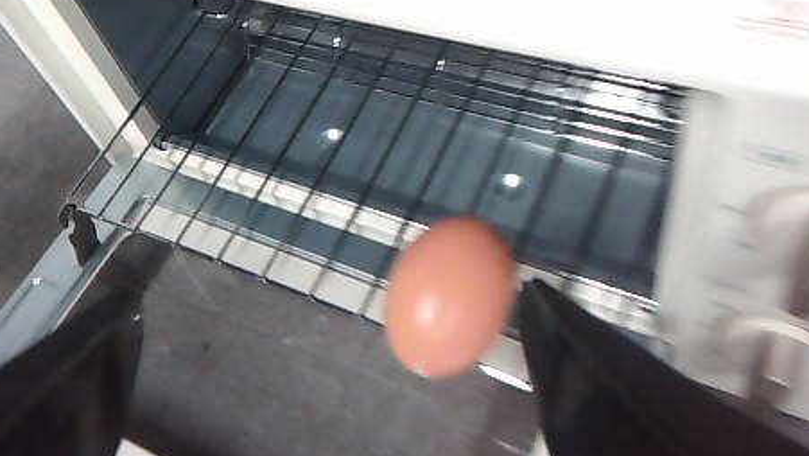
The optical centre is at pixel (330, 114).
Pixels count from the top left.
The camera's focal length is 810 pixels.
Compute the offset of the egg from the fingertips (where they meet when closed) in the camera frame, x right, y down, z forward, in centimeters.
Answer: 4.3, 3.7, 17.0
